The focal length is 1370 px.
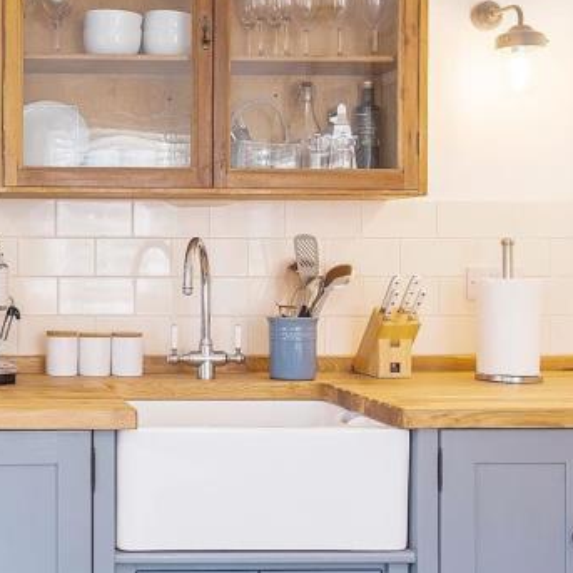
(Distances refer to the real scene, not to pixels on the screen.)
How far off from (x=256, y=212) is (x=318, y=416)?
557 millimetres

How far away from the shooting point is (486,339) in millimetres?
3158

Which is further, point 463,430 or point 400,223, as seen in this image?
point 400,223

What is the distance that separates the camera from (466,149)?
3.47 metres

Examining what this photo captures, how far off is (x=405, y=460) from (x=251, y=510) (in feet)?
0.99

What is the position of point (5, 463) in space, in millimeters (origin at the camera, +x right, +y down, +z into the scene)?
(-511, 322, 2469)

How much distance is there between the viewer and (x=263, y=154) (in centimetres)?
312

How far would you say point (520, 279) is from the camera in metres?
3.13

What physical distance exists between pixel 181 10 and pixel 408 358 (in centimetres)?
95

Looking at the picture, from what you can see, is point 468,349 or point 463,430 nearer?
point 463,430

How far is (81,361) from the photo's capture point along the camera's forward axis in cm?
327

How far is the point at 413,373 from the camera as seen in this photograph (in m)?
3.40

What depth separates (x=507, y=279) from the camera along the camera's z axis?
3146 millimetres

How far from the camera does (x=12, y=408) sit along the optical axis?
249cm

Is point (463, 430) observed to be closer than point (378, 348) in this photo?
Yes

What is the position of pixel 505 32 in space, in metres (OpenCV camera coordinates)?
(0.54, -0.63, 3.45)

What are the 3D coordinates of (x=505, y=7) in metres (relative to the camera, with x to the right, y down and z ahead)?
(0.54, -0.69, 3.46)

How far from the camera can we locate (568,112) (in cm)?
350

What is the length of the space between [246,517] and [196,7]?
1.18 metres

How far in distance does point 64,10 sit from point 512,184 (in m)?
1.19

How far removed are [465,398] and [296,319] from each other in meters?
0.60
